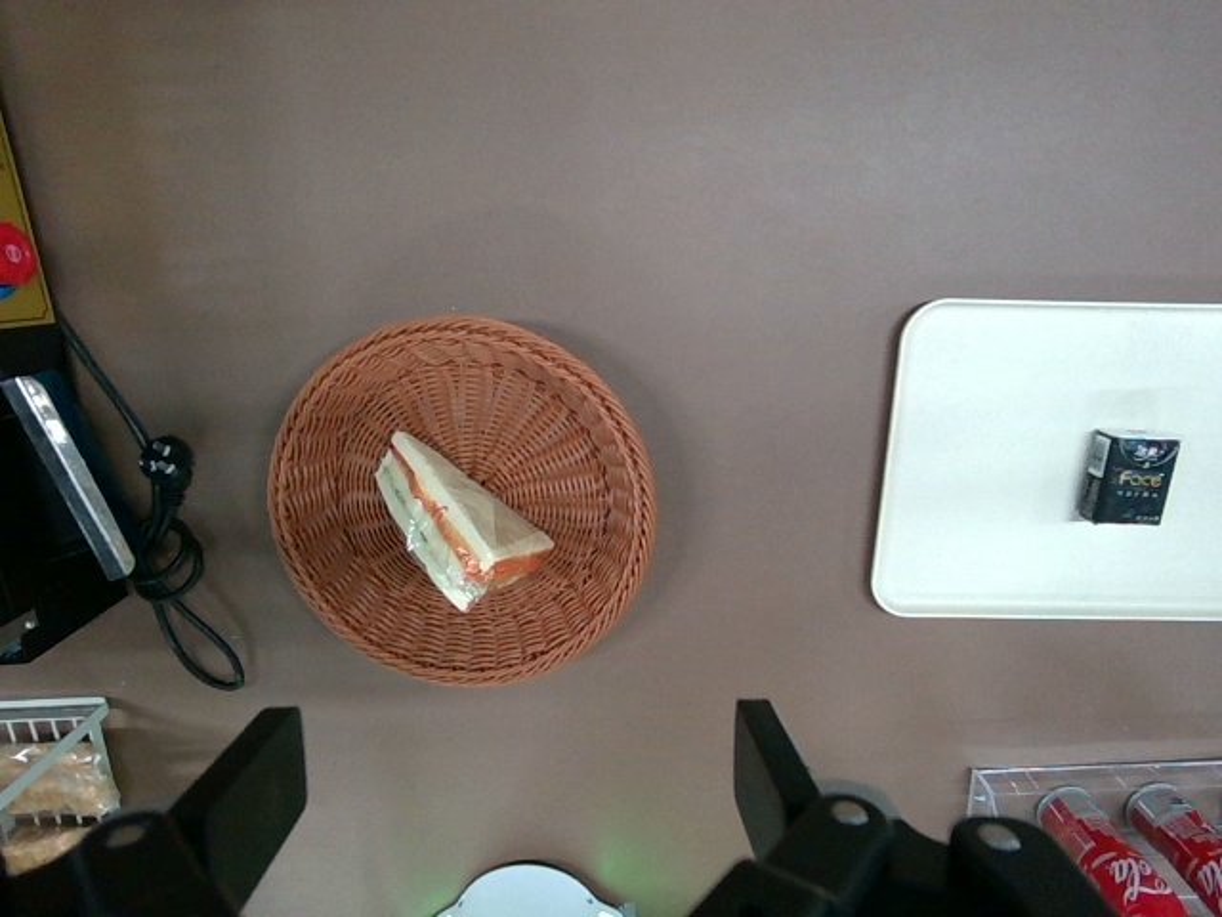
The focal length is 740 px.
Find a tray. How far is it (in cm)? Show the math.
Pixel: (993, 478)
Endpoints: (1045, 617), (1049, 302)
Size in the image = sqrt((1049 - 1045)^2 + (617 - 302)^2) = 315 px
Physical size: about 27.0 cm
Depth = focal length * physical size / size in the image = 740 * 27.0 / 315 = 63.4 cm
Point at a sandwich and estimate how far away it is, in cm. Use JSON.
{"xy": [459, 522], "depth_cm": 51.9}
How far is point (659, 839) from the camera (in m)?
0.707
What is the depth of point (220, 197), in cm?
55.9
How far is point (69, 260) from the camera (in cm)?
57.2
